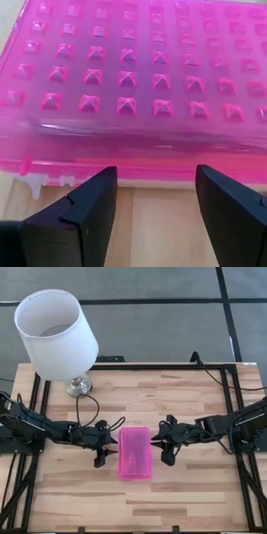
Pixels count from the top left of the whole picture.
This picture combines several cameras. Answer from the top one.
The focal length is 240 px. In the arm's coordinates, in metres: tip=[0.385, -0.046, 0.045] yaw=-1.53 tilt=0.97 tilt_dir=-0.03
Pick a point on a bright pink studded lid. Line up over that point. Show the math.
Bright pink studded lid: pixel (172, 81)
Spot straight below the gripper: (154, 186)
Gap right in the image ~ 0.006 m
Gap up in the image ~ 0.043 m
Image right, in the arm's axes = (cos(yaw), sin(yaw)) = (cos(-1.53), sin(-1.53)) = (0.041, -0.999)
Image up, in the arm's axes = (-sin(yaw), cos(yaw)) = (0.999, 0.041)
Move = gap right * image right + gap up * image up = 0.006 * (0.041, -0.999) + 0.043 * (0.999, 0.041) = (0.043, -0.004) m
Target = tip + move = (0.385, -0.046) + (0.043, -0.004) = (0.428, -0.050) m
Length of the move = sqrt(0.043**2 + (-0.004)**2) = 0.043 m
Lined up before the move (within 0.02 m)? 0.043 >= 0.02, so no
